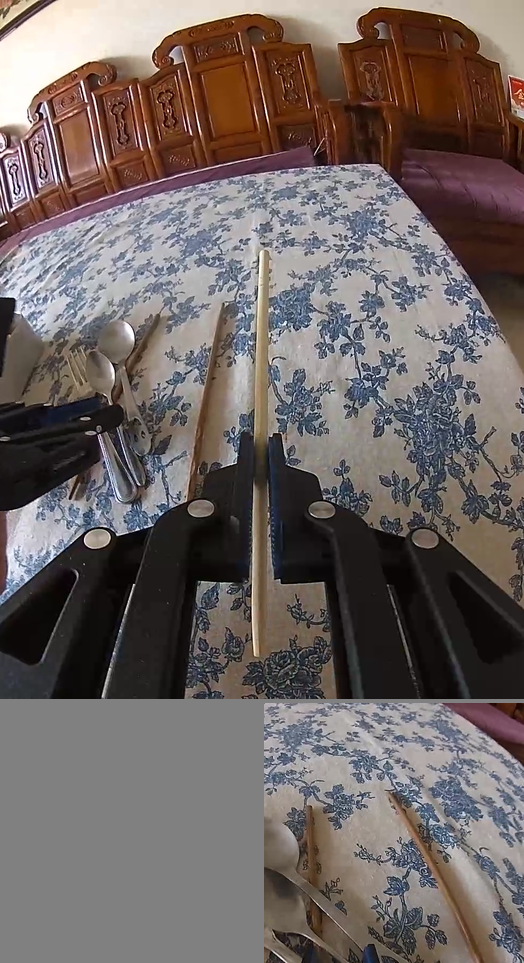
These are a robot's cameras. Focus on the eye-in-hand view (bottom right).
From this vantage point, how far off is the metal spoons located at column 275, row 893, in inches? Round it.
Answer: 5 in
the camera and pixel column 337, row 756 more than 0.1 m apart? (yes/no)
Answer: yes
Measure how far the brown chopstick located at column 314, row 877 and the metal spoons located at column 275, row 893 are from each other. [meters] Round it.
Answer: 0.03 m
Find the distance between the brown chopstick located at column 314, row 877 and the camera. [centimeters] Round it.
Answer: 16 cm
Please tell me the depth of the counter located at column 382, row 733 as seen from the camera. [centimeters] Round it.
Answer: 33 cm
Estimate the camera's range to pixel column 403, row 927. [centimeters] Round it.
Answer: 15 cm
